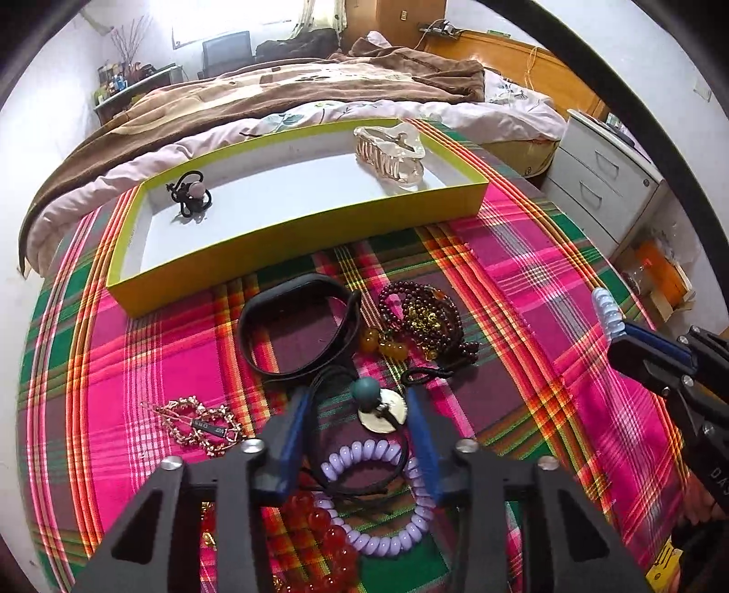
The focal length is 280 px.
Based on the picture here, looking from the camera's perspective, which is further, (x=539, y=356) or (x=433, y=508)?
(x=539, y=356)

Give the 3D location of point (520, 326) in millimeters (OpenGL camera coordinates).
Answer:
(99, -5, -154)

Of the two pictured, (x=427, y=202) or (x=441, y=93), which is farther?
(x=441, y=93)

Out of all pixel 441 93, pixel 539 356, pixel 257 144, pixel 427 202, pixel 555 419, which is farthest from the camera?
pixel 441 93

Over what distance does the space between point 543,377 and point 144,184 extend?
1.188ft

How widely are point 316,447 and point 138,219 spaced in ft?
0.777

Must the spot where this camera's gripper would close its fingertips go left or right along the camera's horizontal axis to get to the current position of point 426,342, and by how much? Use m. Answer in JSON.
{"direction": "right", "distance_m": 0.033}

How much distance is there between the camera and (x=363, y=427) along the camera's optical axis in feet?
0.403

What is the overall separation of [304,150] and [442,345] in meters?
0.236

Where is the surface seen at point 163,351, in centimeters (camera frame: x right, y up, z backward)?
(-11.8, -2.0, -13.6)

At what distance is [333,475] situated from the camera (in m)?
0.105

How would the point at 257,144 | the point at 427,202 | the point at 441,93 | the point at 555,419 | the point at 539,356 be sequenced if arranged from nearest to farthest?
the point at 555,419
the point at 539,356
the point at 427,202
the point at 257,144
the point at 441,93

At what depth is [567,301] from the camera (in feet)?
0.554

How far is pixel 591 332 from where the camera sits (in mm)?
155

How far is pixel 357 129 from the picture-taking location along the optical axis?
223 millimetres

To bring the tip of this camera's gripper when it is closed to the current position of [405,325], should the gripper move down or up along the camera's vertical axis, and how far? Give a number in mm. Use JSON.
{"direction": "up", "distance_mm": 31}

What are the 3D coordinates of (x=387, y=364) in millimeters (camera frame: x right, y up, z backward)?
(13, -23, -140)

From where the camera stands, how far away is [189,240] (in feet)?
0.596

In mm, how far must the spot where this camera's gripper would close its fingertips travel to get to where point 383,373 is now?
15

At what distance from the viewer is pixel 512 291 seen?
0.170 metres

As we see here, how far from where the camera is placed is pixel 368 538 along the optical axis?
89mm

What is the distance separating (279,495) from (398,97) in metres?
0.893

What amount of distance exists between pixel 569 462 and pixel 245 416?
0.575ft

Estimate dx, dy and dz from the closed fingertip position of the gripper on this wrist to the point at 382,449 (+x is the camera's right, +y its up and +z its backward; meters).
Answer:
(0.009, -0.020, 0.021)

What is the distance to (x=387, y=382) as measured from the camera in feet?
0.442

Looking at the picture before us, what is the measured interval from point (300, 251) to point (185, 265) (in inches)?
2.83
